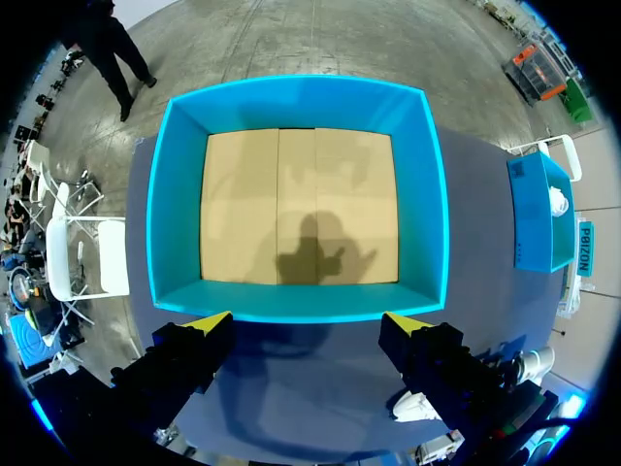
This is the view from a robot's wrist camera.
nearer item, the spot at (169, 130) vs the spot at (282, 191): the spot at (169, 130)
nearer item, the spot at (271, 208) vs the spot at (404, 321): the spot at (404, 321)
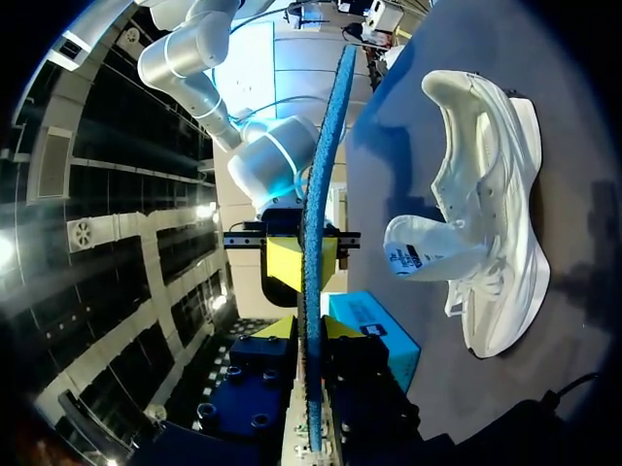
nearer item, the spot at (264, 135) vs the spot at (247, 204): the spot at (264, 135)
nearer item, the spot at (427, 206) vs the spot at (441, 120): the spot at (441, 120)
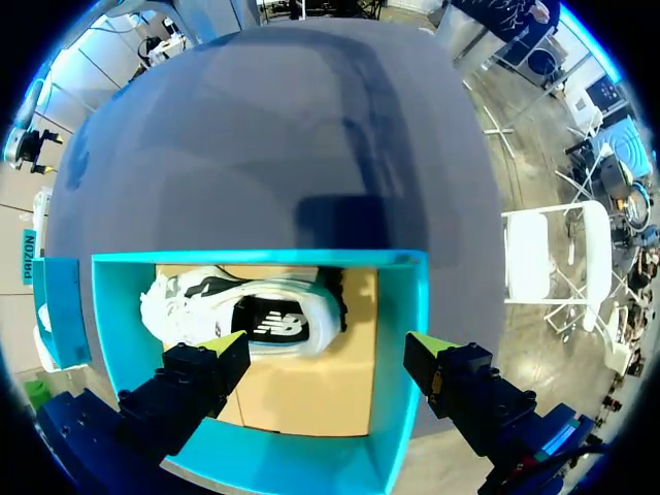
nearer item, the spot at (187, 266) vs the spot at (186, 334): the spot at (186, 334)
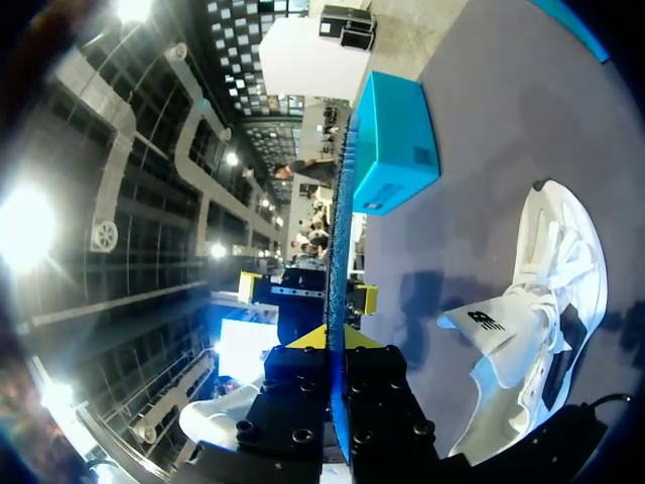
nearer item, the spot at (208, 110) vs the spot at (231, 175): the spot at (208, 110)
